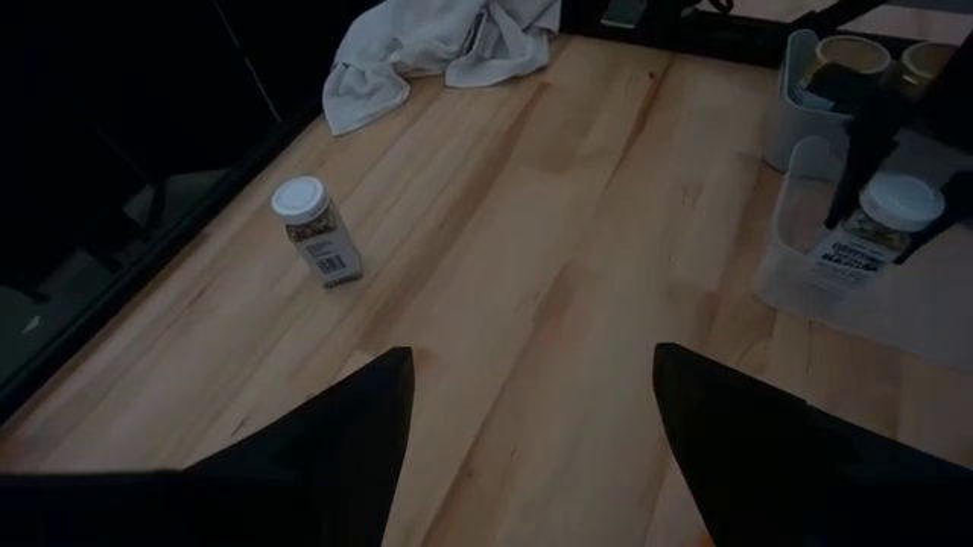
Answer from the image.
**Question:** How far are the tips of the gripper jaws from the jar @ (871, 230)?
[a] 16.3cm [b] 50.1cm [c] 23.7cm [d] 34.4cm
**Answer:** d

